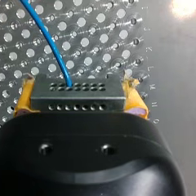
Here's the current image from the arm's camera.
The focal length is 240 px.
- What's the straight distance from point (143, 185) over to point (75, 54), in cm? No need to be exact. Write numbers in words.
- twenty-one centimetres
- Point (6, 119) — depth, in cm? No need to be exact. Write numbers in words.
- twenty-nine centimetres
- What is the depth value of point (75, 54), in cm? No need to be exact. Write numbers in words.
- twenty-six centimetres
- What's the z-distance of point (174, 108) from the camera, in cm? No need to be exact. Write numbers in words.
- twenty-eight centimetres
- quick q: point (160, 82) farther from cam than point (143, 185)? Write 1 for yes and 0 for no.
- 1
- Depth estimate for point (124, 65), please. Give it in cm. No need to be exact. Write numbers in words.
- twenty-seven centimetres
